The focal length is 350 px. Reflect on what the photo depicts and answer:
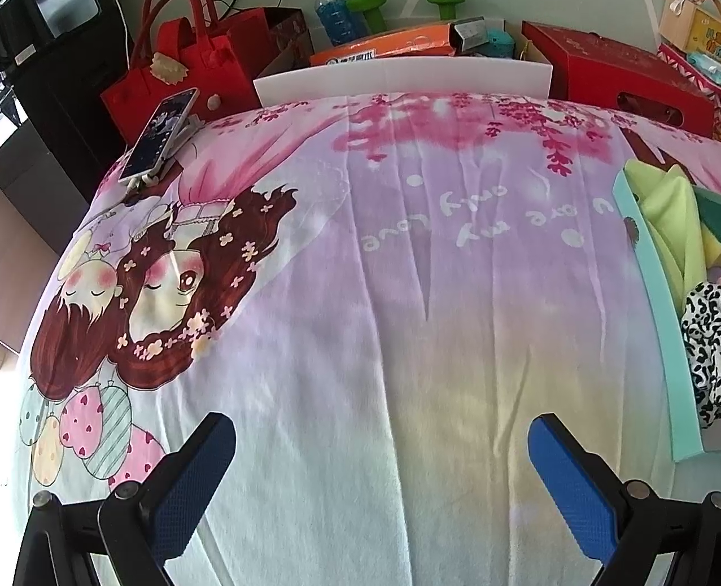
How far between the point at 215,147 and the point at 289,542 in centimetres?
41.5

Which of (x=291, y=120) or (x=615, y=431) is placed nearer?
(x=615, y=431)

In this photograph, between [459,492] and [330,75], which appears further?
[330,75]

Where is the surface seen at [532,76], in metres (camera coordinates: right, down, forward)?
(0.219, -0.291, 0.351)

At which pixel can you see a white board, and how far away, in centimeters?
(404, 79), 39.3 centimeters

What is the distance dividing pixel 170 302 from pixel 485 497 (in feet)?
0.850

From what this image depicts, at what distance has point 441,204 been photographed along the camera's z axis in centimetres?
25.8

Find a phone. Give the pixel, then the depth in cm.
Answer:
(158,135), 37.5 cm

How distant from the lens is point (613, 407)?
15.1 cm

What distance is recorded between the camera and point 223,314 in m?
0.232

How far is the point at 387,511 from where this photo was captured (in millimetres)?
147

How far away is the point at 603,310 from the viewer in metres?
0.185

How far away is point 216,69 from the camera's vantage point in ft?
1.331

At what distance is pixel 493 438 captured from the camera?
0.159 m

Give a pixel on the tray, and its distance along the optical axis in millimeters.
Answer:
(658,313), 167 millimeters

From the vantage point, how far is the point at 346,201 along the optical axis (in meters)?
0.274

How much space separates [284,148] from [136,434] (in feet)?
0.982

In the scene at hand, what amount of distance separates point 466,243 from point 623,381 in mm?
140

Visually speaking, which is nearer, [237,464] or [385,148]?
[237,464]

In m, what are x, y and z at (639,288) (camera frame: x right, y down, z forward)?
(0.197, -0.007, 0.188)
